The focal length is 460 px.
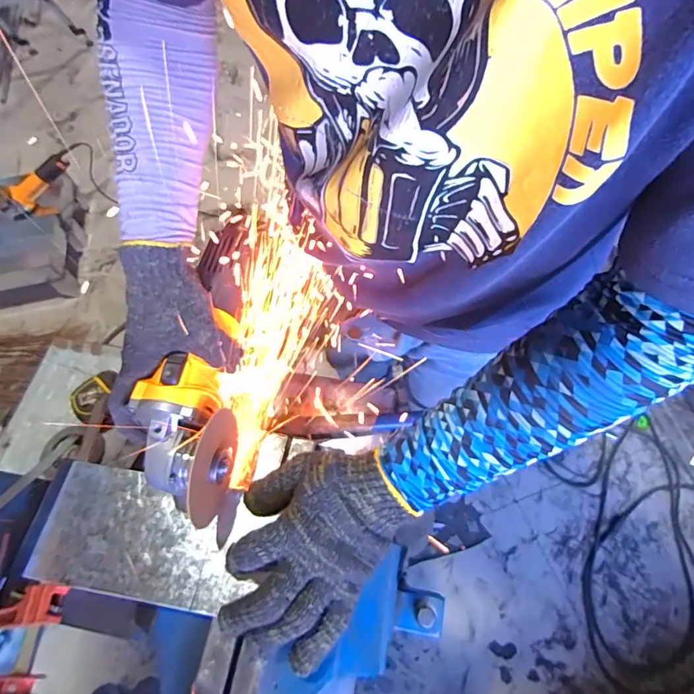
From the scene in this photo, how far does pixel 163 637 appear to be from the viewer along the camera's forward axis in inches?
14.92

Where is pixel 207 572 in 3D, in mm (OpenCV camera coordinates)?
(-117, 190, 386)

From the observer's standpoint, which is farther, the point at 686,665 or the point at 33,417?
the point at 686,665

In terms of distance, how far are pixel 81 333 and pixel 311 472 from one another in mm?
1321

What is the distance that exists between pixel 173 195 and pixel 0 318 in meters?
1.44

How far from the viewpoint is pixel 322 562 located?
13.80 inches

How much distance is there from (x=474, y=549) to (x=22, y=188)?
175.4 cm

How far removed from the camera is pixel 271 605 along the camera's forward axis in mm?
338

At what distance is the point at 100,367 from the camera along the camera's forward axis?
786 millimetres

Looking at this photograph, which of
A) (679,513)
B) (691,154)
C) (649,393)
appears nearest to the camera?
(691,154)

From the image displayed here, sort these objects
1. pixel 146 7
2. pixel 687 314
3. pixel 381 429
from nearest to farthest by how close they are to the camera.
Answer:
1. pixel 687 314
2. pixel 146 7
3. pixel 381 429

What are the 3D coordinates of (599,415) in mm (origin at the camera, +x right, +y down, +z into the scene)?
(151, 41, 274)

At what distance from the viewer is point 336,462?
0.39 m

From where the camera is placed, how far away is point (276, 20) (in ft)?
0.79

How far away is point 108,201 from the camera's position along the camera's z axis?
1766mm

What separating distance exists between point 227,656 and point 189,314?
0.900ft

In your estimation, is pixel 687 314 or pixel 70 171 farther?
pixel 70 171

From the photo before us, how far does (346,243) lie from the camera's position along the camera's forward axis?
1.160 feet

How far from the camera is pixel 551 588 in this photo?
1047 mm

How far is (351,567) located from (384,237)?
25.1 cm

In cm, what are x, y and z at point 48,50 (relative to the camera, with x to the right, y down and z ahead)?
(-139.2, -138.3, 214.5)

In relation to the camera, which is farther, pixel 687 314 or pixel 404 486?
pixel 404 486

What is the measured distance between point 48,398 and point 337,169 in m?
0.69
